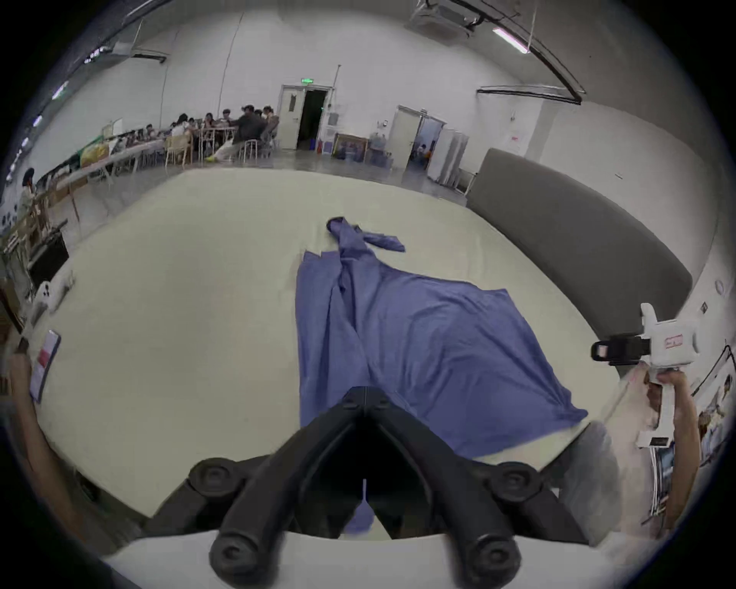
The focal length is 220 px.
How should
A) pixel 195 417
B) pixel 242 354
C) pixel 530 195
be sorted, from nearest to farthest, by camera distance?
pixel 195 417, pixel 242 354, pixel 530 195

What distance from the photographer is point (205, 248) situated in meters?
0.41

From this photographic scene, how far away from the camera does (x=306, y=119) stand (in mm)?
5133

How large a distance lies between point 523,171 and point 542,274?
615 mm

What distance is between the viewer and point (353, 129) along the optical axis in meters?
5.39

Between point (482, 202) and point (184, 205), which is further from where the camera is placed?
point (482, 202)

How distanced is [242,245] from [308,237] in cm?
16.5

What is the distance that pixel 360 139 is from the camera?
207.90 inches

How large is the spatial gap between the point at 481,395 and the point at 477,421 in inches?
1.82

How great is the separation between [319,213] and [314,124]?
7.07 metres

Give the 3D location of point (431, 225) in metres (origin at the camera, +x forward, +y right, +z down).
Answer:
(0.833, 0.255, -0.286)

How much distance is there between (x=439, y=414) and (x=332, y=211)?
669 mm

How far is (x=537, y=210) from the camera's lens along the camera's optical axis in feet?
2.82

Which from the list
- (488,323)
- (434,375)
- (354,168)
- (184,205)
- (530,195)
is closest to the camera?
(434,375)

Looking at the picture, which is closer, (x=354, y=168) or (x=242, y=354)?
(x=242, y=354)

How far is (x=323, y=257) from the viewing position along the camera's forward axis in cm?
46.3

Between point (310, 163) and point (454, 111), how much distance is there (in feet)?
17.43

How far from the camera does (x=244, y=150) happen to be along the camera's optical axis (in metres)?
3.40

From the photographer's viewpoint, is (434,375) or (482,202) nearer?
(434,375)

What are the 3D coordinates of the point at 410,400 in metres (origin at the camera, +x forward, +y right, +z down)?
(0.271, 0.058, 0.143)

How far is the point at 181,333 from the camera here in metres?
0.25

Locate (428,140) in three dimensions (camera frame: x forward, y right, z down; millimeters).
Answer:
(6319, 2147, -5535)

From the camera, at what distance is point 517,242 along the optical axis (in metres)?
1.02
